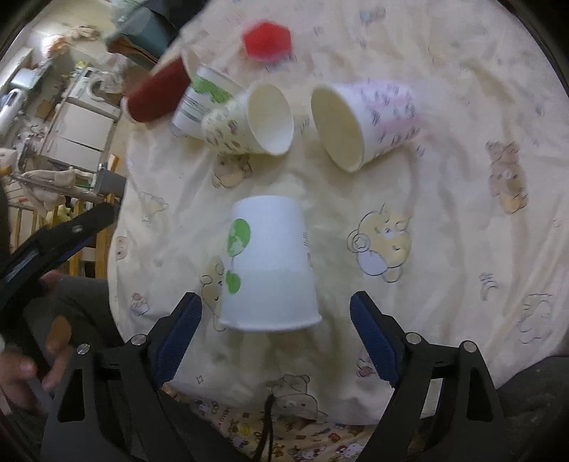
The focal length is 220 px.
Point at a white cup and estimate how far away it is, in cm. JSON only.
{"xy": [268, 262], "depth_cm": 12.3}
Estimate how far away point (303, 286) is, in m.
0.125
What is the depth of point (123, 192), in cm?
127.2
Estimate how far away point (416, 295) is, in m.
0.130
